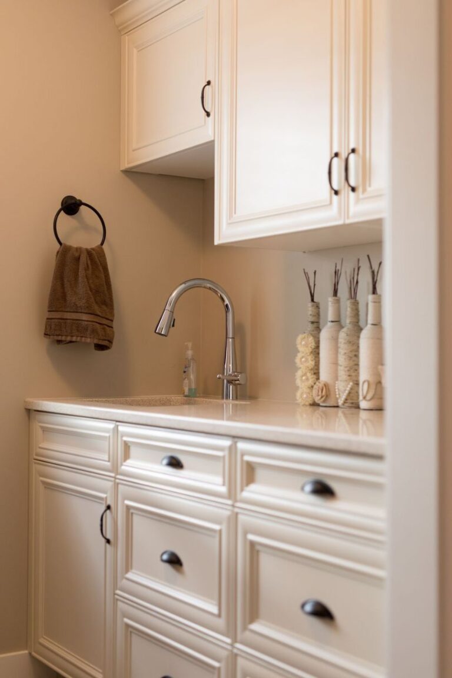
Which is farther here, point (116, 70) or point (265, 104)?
point (116, 70)

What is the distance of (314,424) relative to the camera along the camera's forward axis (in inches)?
68.4

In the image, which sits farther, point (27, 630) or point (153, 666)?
point (27, 630)

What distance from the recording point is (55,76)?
2754mm

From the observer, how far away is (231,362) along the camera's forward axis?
271 centimetres

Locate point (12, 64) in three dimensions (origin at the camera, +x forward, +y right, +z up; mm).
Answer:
(2668, -708, 909)

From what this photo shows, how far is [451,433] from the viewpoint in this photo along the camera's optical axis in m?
1.19

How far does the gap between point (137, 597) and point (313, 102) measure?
1.35 m

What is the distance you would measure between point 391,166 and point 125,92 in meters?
1.86

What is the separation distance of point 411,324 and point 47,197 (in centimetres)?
182

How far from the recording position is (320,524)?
155 centimetres

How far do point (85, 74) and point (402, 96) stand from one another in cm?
186

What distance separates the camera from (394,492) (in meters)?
1.23

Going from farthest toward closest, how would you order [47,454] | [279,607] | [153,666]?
[47,454]
[153,666]
[279,607]

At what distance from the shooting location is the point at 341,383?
2.24 metres

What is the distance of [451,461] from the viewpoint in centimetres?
119

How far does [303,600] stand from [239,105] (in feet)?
4.47

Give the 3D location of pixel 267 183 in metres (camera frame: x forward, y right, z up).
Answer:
(2.18, 0.11, 0.42)

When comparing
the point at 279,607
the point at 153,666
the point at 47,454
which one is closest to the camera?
the point at 279,607

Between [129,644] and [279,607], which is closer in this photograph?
[279,607]

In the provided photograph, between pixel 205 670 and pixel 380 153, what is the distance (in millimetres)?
1259

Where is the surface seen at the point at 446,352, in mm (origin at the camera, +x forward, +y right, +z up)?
(1182, 324, -19)

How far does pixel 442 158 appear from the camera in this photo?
118cm
